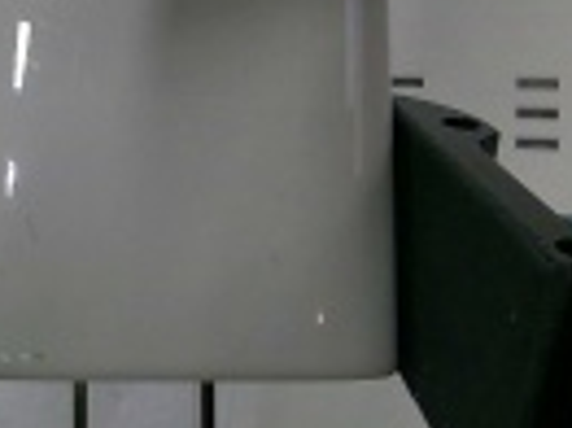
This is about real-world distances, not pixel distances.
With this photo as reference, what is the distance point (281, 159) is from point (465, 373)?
26 mm

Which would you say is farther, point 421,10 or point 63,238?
point 421,10

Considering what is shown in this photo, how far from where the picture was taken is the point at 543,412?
8.0cm

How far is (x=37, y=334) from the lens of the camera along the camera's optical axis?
92mm

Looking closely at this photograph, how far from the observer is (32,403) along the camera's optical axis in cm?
22.7

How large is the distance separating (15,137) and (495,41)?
13.9cm

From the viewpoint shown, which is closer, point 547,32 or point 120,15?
point 120,15

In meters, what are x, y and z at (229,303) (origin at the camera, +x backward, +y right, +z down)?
(-0.096, -0.006, 0.009)

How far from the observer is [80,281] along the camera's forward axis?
9.3 cm

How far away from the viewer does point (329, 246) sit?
9.8 centimetres

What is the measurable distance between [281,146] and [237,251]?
11 mm

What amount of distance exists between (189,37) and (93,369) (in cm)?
3.4

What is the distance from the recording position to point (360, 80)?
0.327 feet

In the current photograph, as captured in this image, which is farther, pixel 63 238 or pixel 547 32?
pixel 547 32

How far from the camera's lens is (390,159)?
10.3cm

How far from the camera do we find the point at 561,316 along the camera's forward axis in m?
0.076

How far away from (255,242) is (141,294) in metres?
0.012

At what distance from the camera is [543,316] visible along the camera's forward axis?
0.252 ft

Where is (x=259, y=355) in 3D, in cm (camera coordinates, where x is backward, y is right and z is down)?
(-9.7, -0.3, 1.4)

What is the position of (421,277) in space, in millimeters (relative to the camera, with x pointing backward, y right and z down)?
(-99, 12, 6)

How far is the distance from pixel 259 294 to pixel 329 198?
0.47 inches
